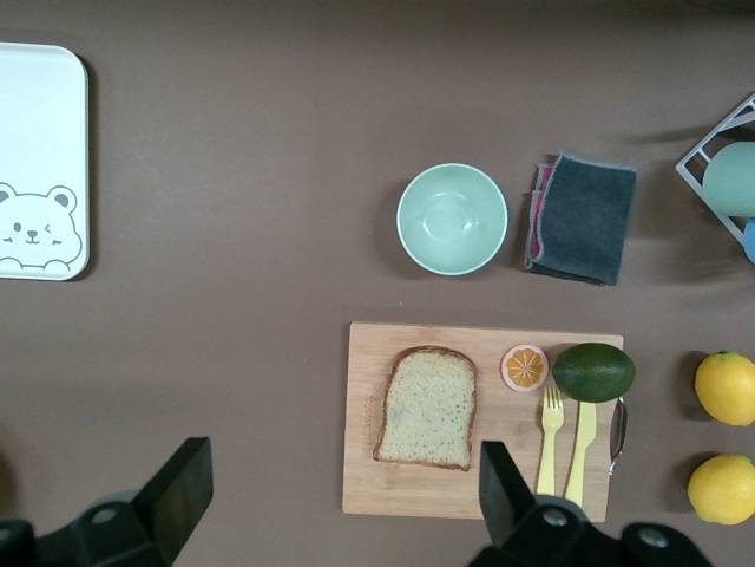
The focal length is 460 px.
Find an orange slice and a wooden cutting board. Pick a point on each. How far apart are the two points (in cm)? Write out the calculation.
Orange slice: pixel (525, 360), depth ≈ 54.1 cm
Wooden cutting board: pixel (386, 489), depth ≈ 55.9 cm
Gap across the image ≈ 23.1 cm
Depth gap = 55.9 - 54.1 = 1.8 cm
Distance = √(gap across the image² + depth gap²) = √(23.1² + 1.8²) = 23.2 cm
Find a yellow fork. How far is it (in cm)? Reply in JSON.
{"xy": [551, 398], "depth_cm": 54.2}
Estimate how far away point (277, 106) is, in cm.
53.4
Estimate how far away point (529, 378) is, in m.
0.542
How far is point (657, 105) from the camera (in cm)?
53.6
